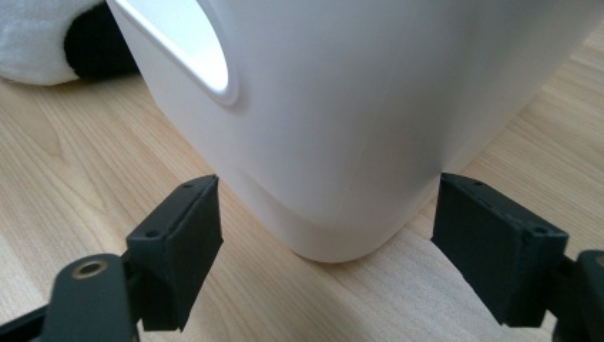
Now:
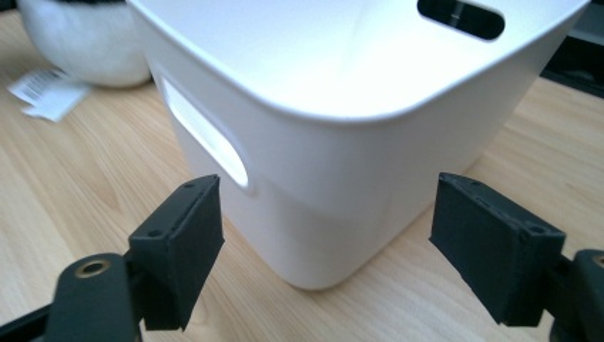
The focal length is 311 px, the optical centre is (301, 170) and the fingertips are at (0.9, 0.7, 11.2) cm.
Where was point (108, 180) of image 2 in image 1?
[50, 121]
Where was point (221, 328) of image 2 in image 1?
[204, 317]
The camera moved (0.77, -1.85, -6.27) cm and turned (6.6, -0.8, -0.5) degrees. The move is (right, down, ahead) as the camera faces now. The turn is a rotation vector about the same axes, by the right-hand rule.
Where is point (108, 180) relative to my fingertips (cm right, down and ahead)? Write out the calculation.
Same point in image 1: (50, 121)
Lens distortion: small
With the camera's turn undone = (50, 121) rotated by (-6.6, 0.8, 0.5) degrees = (60, 155)
Shift in x = 60 - 108 = -48 px
Pixels from centre = 60 - 301 = -241 px
Depth = (focal length * move right - pixels from centre * move ahead) / shift = (311 * 0.77 - (-241) * (-6.27)) / (-48) = (239.47 - 1511.07) / (-48) = -1271.6 / (-48) = 26.5 cm
Right of the camera: about -16.6 cm
Down from the camera: about 0.8 cm
Offset = (right, down, depth) - fingertips = (-16.6, 0.8, 26.5) - (0.9, 0.7, 11.2) = (-17.5, 0.1, 15.3) cm
Would closing now pinch that exact spot? no
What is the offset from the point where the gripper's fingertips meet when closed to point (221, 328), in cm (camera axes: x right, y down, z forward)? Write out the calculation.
Same point in image 1: (204, 317)
Lens distortion: small
With the camera's turn undone = (204, 317) rotated by (-6.6, 0.8, 0.5) degrees = (201, 362)
Shift in y = 362 - 328 = 34 px
Pixels from centre = 362 - 170 = 192 px
Depth = (focal length * move down - pixels from centre * move ahead) / shift = (311 * (-1.85) - 192 * (-6.27)) / 34 = (-575.35 - (-1203.84)) / 34 = 628.49 / 34 = 18.5 cm
Right of the camera = (x - centre x) * depth / focal length = (221 - 301) * 18.5 / 311 = -4.8 cm
Down from the camera = (y - centre y) * depth / focal length = (328 - 170) * 18.5 / 311 = 9.4 cm
Offset = (right, down, depth) - fingertips = (-4.8, 9.4, 18.5) - (0.9, 0.7, 11.2) = (-5.7, 8.7, 7.3) cm
Would closing now pinch that exact spot? no
